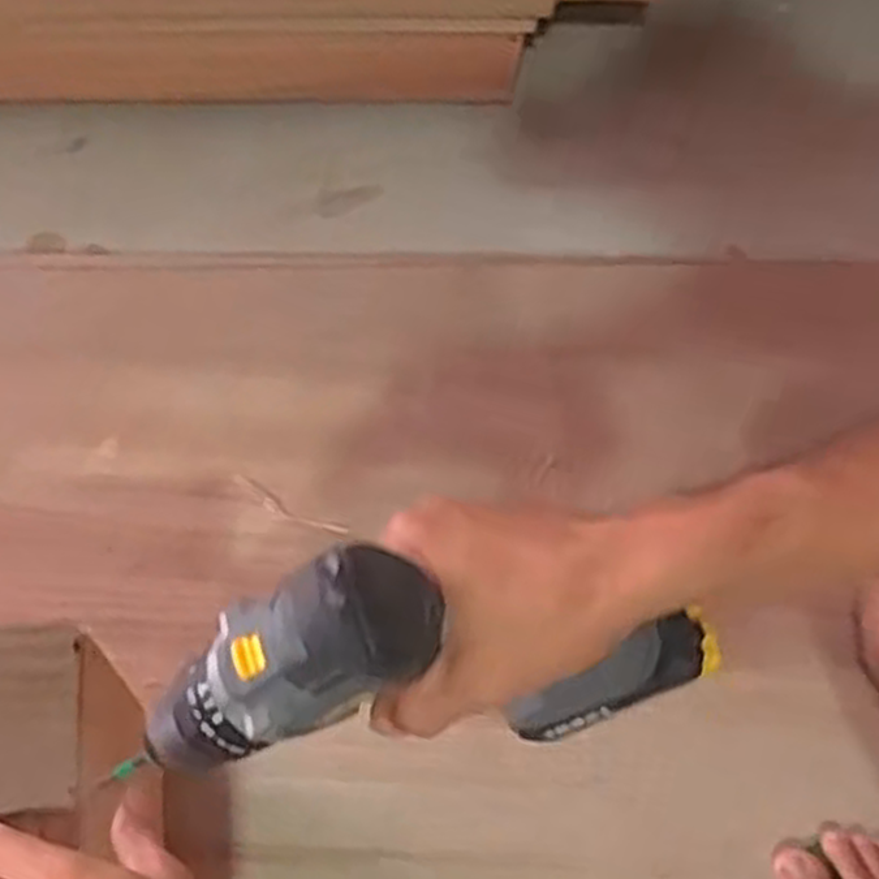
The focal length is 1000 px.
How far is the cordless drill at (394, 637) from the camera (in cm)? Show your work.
Edge pixels: (158, 700), (715, 652)
Real size ≈ 24.5 cm
Size in the image = √((715 - 158)² + (700 - 652)²) = 559 px
Depth = focal length × real size / size in the image = 1000 × 24.5 / 559 = 43.8 cm
